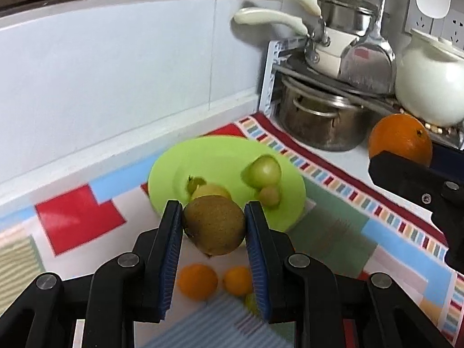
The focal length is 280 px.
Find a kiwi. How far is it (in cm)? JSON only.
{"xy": [215, 221], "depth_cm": 10.9}
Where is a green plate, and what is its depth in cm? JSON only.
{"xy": [217, 158], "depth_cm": 44.2}
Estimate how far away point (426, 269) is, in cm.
26.4
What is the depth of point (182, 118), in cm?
46.4
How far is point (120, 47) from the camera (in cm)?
33.0
